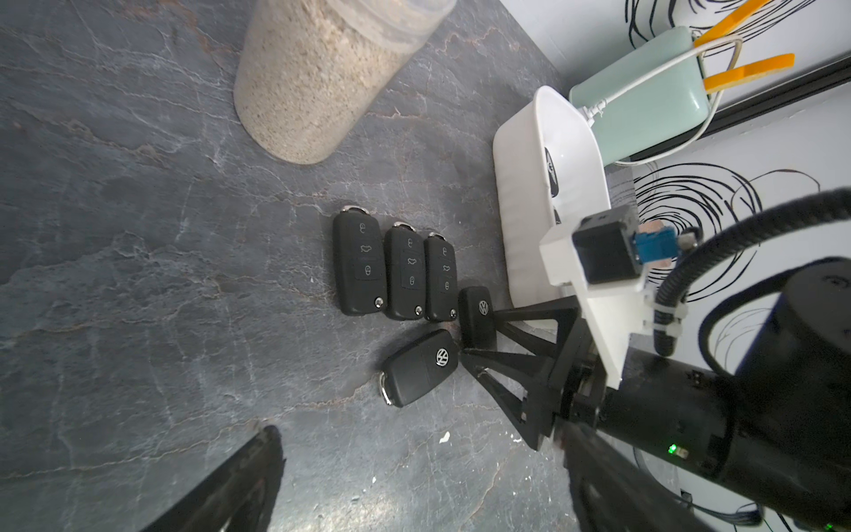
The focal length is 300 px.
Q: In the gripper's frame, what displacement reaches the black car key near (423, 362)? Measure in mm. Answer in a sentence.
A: It's 1 millimetre to the right, 63 millimetres down and 98 millimetres forward.
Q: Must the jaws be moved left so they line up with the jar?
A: yes
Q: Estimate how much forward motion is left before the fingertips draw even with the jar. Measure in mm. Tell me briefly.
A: Close to 79 millimetres.
